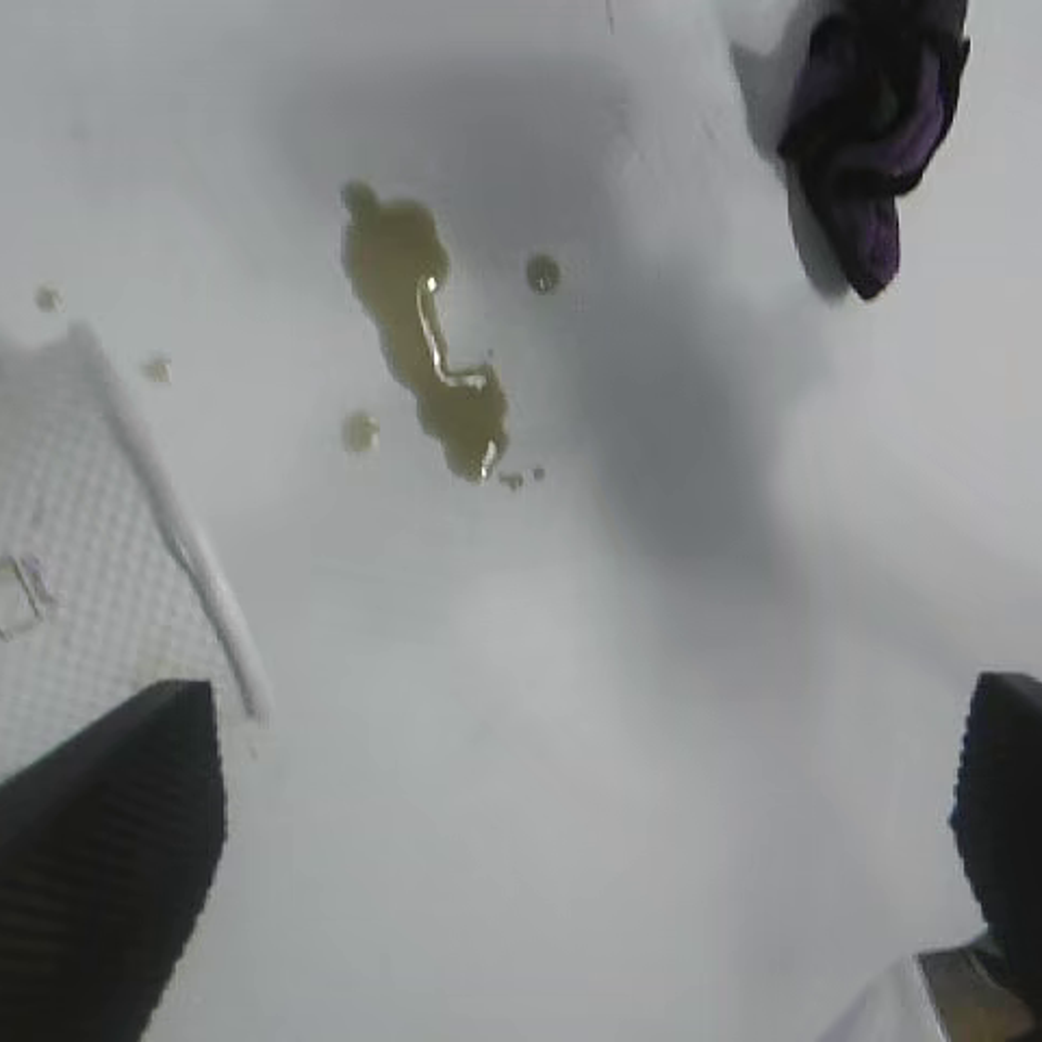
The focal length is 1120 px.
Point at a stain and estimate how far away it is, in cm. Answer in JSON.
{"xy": [394, 250], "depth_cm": 29.7}
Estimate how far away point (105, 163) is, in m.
0.258
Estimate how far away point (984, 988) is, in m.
0.443
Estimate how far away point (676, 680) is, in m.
0.362
